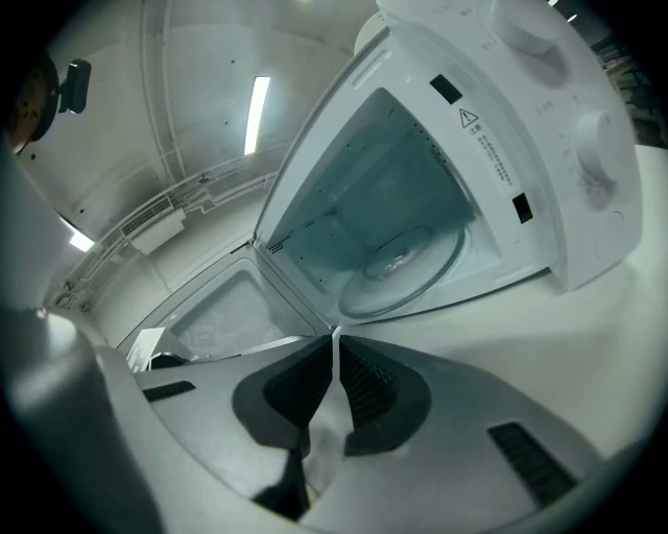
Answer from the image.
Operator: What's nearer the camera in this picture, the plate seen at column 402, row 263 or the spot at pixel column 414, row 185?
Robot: The plate seen at column 402, row 263, it seems.
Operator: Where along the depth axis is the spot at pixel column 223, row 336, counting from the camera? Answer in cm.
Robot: I'd estimate 20.4cm.
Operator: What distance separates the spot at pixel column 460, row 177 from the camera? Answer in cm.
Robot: Maybe 9.6cm.
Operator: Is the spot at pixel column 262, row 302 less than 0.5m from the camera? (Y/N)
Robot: Y
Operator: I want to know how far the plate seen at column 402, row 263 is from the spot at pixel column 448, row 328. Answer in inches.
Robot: Estimated: 5.4in.
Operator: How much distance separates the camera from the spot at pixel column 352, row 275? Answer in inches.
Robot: Looks like 15.4in.
